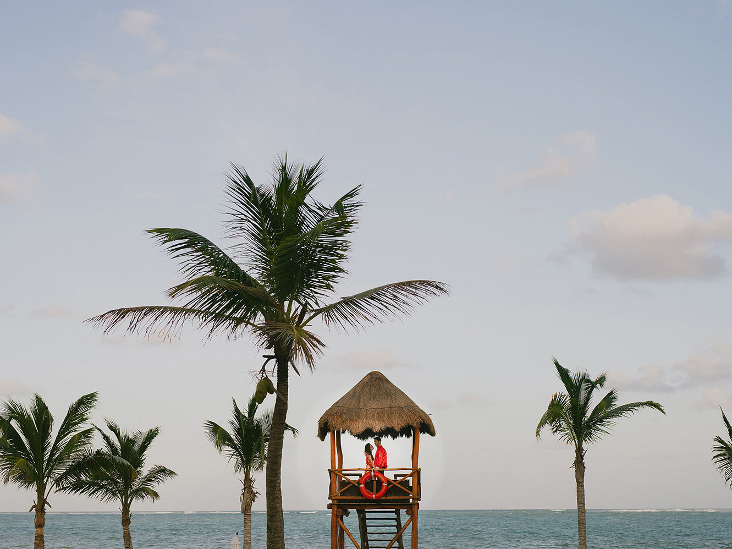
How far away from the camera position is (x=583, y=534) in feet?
78.0

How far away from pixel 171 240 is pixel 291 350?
3.23 meters

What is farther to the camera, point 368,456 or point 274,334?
point 368,456

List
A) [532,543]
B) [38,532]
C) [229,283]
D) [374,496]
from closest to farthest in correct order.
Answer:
1. [229,283]
2. [374,496]
3. [38,532]
4. [532,543]

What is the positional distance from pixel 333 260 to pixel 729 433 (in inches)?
599

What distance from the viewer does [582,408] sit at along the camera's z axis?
23.8 m

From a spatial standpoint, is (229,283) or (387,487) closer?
(229,283)

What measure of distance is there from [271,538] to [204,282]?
491 cm

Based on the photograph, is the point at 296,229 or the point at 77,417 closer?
the point at 296,229

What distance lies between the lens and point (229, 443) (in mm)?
26119

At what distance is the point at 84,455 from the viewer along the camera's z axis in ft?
66.4

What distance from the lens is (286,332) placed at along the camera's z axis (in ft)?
41.8

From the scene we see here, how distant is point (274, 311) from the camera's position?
13914 mm

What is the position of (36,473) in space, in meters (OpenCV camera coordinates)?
(-9.08, 5.49, 19.52)

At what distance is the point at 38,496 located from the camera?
1957cm

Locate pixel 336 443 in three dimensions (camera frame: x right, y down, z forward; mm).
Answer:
(-734, 4160, 17513)

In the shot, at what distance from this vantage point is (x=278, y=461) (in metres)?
13.4

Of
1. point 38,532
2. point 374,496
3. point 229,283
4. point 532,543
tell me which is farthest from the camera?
point 532,543

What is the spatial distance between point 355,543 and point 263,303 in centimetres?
693

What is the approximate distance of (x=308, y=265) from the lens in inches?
541

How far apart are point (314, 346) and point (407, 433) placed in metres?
8.44

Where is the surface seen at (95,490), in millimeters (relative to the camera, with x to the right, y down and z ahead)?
(-9890, 7908, 25895)

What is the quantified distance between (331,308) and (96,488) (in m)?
16.9
